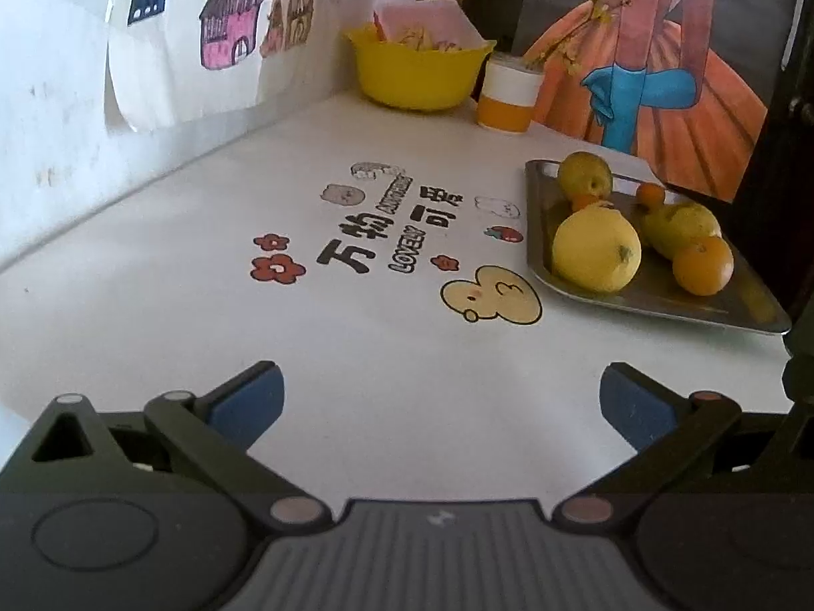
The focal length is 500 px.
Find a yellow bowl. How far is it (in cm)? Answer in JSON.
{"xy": [415, 73], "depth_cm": 60.6}
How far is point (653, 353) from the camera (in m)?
0.265
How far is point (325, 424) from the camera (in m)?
0.177
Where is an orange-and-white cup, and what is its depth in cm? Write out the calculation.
Position in the image: (508, 97)
Edges: (482, 88), (537, 100)
Size in the image = √((537 − 482)² + (100 − 88)²) = 56 px
True size ≈ 7.7 cm
Distance from the camera = focal length × true size ÷ size in the image = 500 × 7.7 ÷ 56 = 68.8 cm
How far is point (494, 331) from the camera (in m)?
0.256
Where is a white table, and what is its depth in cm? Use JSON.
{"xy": [171, 264], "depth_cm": 23.9}
